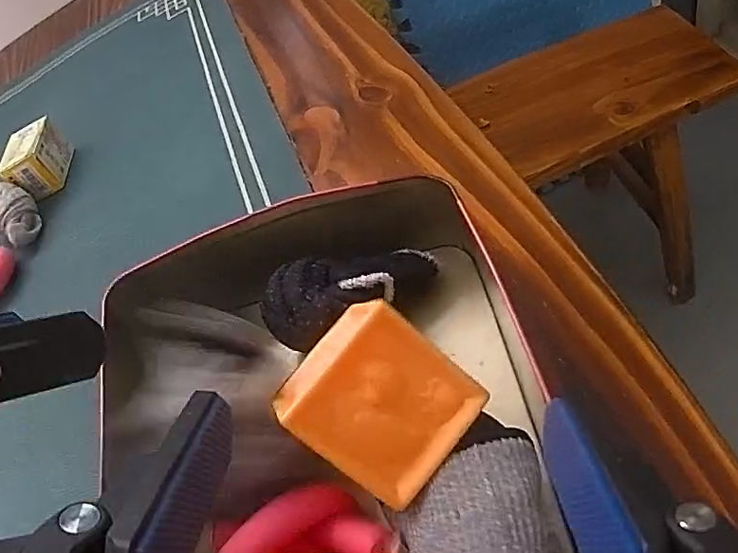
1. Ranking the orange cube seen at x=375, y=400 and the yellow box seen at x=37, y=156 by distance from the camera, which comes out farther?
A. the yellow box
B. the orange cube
A. the yellow box
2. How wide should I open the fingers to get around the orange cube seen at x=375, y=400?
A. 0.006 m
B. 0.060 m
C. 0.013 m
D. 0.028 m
B. 0.060 m
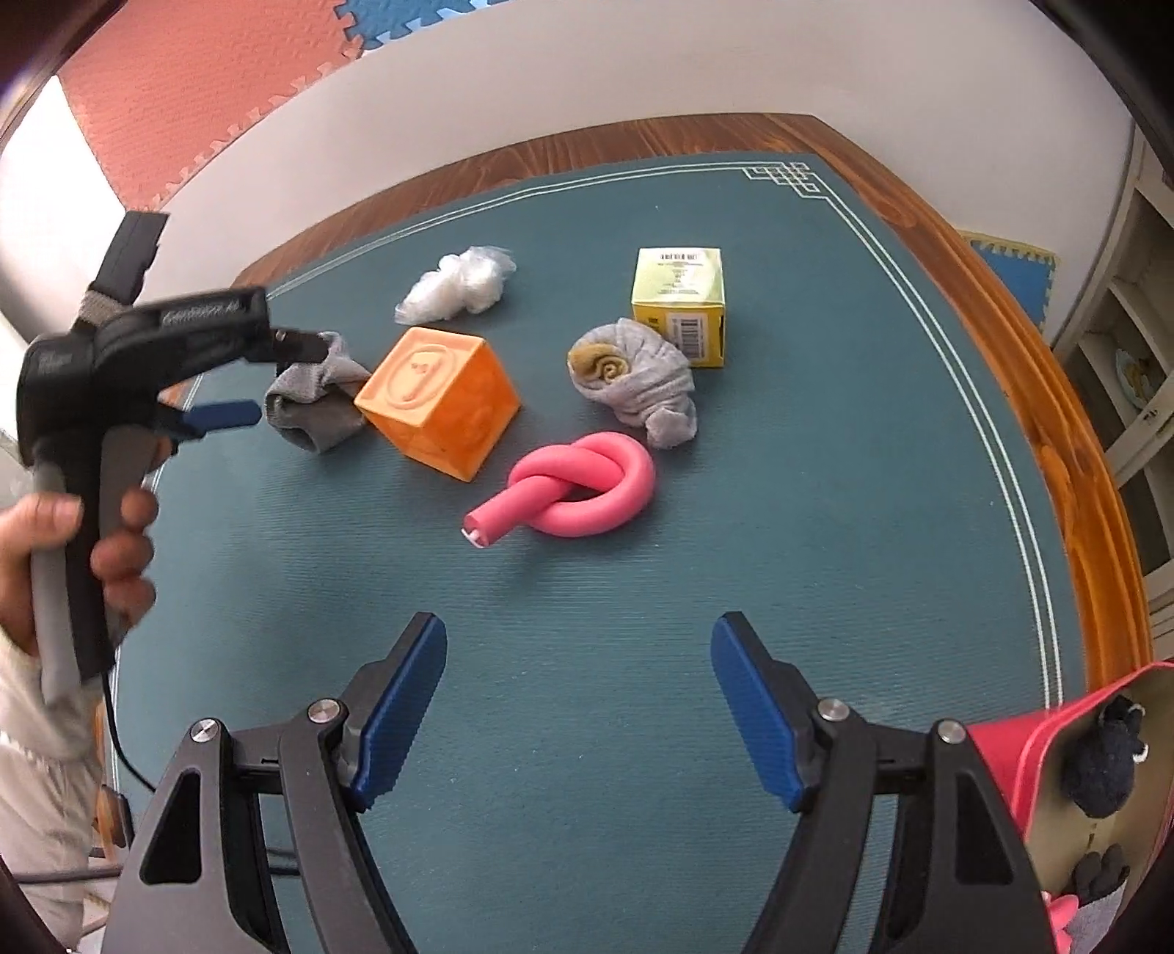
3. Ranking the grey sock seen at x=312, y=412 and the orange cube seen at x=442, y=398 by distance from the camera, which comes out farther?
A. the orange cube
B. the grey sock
B. the grey sock
